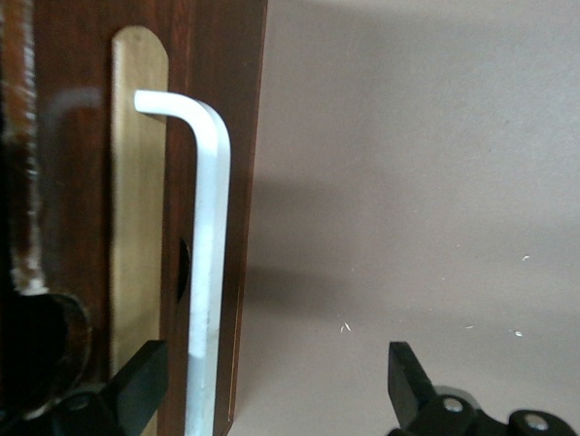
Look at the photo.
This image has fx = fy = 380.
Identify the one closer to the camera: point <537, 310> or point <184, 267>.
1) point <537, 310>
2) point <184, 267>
2)
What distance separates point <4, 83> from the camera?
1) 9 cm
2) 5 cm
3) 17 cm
1)
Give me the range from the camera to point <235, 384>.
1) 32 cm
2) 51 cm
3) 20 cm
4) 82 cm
1)
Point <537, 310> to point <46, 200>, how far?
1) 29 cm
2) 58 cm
1)
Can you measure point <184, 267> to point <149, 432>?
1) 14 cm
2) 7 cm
2)
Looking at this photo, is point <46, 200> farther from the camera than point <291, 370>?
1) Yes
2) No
2)
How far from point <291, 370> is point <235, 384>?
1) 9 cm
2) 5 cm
2)
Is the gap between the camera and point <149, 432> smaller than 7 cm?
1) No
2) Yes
1)
